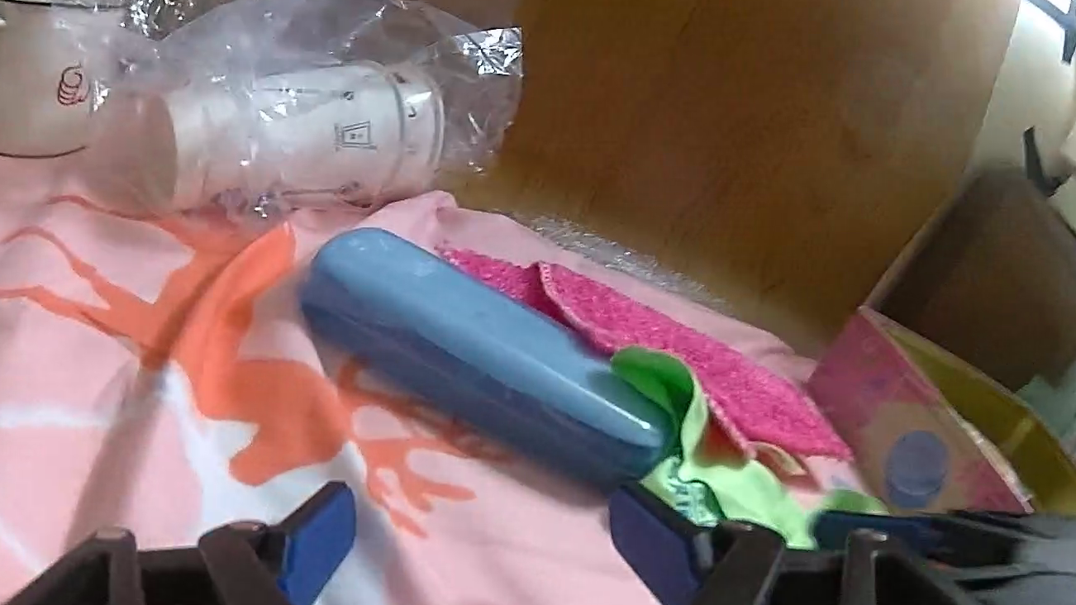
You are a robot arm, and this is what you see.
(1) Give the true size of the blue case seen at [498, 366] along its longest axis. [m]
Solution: Approx. 0.144 m.
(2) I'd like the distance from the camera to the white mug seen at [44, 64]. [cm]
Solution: Approx. 22.1 cm.
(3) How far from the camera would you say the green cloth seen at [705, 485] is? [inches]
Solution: Approx. 8.4 in.
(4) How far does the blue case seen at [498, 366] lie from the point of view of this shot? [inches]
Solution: Approx. 8.3 in.
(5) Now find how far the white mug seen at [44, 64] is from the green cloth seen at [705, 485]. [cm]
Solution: Approx. 35.0 cm.
